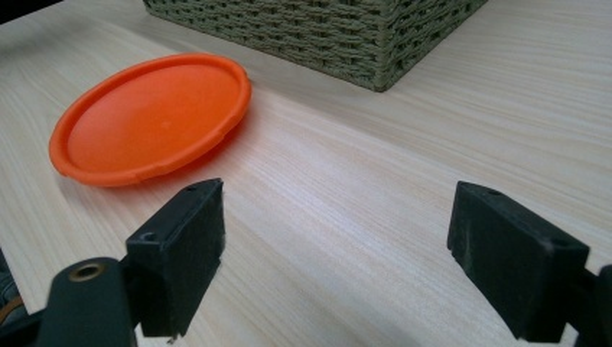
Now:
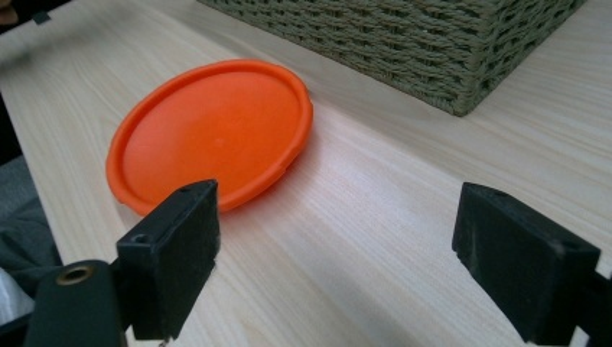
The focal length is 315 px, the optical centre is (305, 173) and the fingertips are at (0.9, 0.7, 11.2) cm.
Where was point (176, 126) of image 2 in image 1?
[123, 113]
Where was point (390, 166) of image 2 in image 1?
[321, 133]
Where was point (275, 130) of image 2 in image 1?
[217, 109]
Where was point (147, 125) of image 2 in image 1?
[93, 113]
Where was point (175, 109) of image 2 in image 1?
[122, 98]
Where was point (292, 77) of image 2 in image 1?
[233, 65]
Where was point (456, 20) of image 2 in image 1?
[364, 5]
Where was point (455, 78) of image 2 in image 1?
[371, 56]
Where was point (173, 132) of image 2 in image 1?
[120, 118]
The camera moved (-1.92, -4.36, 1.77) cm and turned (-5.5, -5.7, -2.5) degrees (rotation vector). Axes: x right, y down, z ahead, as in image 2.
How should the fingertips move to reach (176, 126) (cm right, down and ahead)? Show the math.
Same point in image 1: (123, 113)
Lens distortion: small
Corrected for the turn = (123, 113) rotated by (5.5, 5.7, 2.5) degrees = (162, 78)
Parallax in y = 78 - 126 = -48 px
Pixels from centre = 78 - 173 = -95 px
Depth = (focal length · move down - pixels from centre · move ahead) / parallax = (315 · (-4.36) - (-95) · 1.77) / (-48) = (-1373.4 - (-168.15)) / (-48) = -1205.25 / (-48) = 25.1 cm
Right of the camera = (x - centre x) · depth / focal length = (176 - 305) · 25.1 / 315 = -10.3 cm
Down from the camera = (y - centre y) · depth / focal length = (126 - 173) · 25.1 / 315 = -3.7 cm
Offset = (right, down, depth) - fingertips = (-10.3, -3.7, 25.1) - (0.9, 0.7, 11.2) = (-11.2, -4.4, 13.9) cm
Between the fingers? no
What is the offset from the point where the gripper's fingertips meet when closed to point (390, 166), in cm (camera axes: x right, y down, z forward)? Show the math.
Same point in image 1: (321, 133)
Lens distortion: small
Corrected for the turn = (321, 133) rotated by (5.5, 5.7, 2.5) degrees = (356, 103)
Parallax in y = 103 - 166 = -63 px
Pixels from centre = 103 - 173 = -70 px
Depth = (focal length · move down - pixels from centre · move ahead) / parallax = (315 · (-4.36) - (-70) · 1.77) / (-63) = (-1373.4 - (-123.9)) / (-63) = -1249.5 / (-63) = 19.8 cm
Right of the camera = (x - centre x) · depth / focal length = (390 - 305) · 19.8 / 315 = 5.3 cm
Down from the camera = (y - centre y) · depth / focal length = (166 - 173) · 19.8 / 315 = -0.4 cm
Offset = (right, down, depth) - fingertips = (5.3, -0.4, 19.8) - (0.9, 0.7, 11.2) = (4.4, -1.1, 8.6) cm
Between the fingers? no
